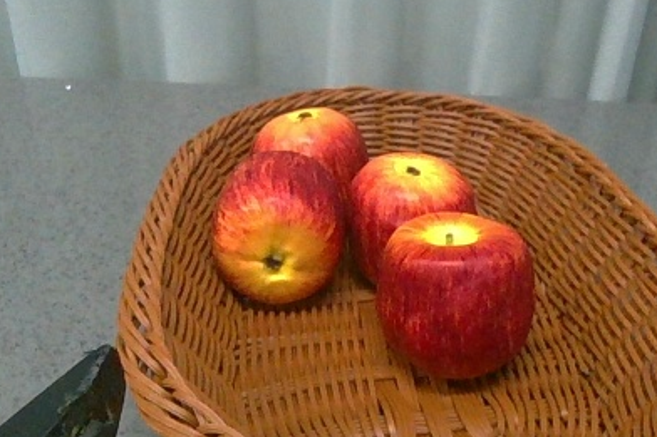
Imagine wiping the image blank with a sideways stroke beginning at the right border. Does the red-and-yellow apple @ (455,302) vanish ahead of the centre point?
Yes
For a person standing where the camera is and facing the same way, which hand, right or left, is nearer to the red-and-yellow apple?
Right
